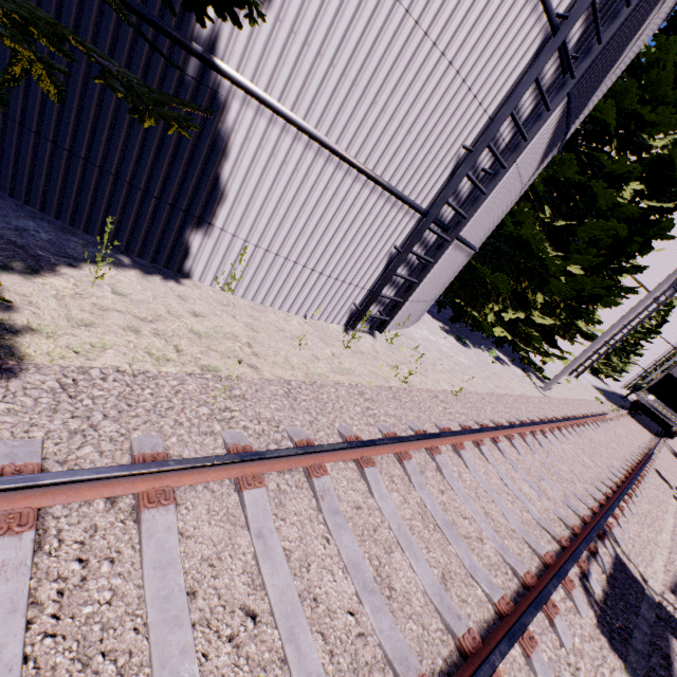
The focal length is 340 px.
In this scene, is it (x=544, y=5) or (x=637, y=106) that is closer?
(x=544, y=5)

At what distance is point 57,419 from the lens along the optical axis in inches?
102

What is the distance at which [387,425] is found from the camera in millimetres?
5000

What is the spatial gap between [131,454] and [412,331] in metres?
8.32

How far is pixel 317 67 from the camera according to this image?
168 inches

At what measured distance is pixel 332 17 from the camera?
158 inches

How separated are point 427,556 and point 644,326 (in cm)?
3407

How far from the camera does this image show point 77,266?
425 cm

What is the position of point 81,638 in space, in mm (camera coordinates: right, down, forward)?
(-1368, 1600, 1806)

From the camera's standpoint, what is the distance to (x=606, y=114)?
10125mm

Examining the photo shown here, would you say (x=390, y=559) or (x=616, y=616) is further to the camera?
(x=616, y=616)

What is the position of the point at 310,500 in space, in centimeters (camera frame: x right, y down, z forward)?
(-27, 157, 327)

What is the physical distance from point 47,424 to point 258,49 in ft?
14.9

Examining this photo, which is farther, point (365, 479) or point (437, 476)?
point (437, 476)

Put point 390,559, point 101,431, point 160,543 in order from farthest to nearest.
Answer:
point 390,559 → point 101,431 → point 160,543

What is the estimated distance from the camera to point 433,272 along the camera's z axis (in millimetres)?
8086

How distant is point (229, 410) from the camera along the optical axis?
11.9 ft

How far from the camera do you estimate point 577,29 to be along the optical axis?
531 cm

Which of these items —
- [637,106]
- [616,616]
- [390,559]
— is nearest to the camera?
[390,559]

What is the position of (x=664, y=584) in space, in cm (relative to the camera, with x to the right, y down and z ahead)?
(598, 450, 620)

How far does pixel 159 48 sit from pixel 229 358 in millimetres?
3704

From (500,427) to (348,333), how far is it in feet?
11.8

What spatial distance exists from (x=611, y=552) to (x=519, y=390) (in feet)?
20.5
